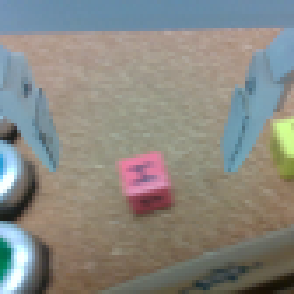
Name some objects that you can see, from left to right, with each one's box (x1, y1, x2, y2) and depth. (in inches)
silver round can: [0, 220, 49, 294]; 10.8 in
silver round can: [0, 140, 32, 220]; 12.3 in
silver round can: [0, 116, 18, 140]; 14.1 in
beige box: [102, 228, 294, 294]; 11.0 in
pink letter cube: [119, 150, 172, 214]; 11.6 in

